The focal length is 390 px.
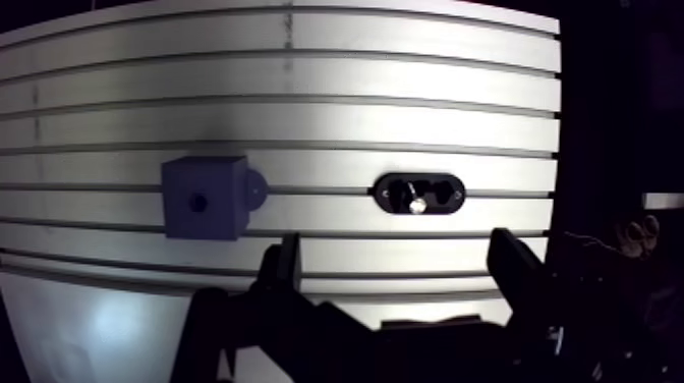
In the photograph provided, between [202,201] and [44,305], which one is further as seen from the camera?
[44,305]

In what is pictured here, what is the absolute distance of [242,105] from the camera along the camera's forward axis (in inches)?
16.09

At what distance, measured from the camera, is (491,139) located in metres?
0.42

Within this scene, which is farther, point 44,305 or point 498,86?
point 44,305

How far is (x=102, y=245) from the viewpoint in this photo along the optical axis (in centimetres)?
44.1

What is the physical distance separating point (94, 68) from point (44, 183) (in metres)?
0.17

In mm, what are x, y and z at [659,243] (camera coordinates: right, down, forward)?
(1752, 256, 1498)

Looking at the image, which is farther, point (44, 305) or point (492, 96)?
point (44, 305)

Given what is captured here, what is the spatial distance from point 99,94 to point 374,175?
342 mm

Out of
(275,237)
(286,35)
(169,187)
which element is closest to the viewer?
(169,187)

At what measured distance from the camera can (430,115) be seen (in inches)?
16.25

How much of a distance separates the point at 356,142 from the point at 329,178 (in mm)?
50

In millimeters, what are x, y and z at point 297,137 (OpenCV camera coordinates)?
(-32, -63, 416)

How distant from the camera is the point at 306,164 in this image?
422 millimetres

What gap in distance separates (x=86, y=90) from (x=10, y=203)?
0.711ft

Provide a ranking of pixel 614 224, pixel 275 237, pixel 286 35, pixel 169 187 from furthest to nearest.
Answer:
pixel 614 224
pixel 275 237
pixel 286 35
pixel 169 187

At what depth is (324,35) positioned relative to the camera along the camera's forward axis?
395 mm

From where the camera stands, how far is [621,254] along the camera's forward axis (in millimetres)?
1486

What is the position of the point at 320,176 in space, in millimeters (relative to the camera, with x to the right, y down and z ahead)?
(-8, -20, 425)

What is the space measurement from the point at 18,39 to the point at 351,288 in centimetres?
56.5

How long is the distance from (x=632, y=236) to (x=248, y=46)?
1.77 m

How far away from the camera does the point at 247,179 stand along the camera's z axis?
0.41 meters

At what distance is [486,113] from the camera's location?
41.2cm
